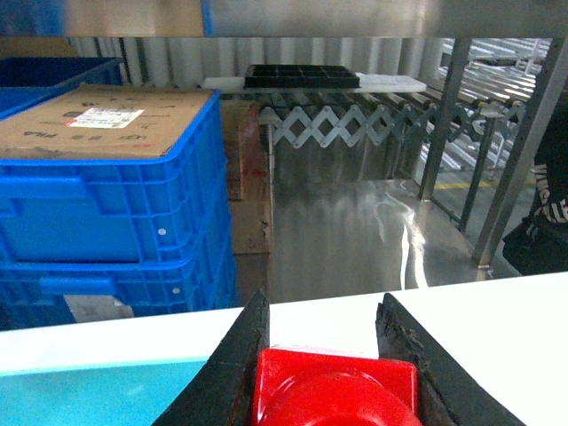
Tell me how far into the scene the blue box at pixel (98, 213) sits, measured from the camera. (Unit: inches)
roughly 18 inches
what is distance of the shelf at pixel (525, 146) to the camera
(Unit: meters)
roughly 0.86 meters
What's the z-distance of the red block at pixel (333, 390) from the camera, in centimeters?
roughly 6 centimeters
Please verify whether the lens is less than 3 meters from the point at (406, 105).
yes
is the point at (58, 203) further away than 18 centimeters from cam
yes
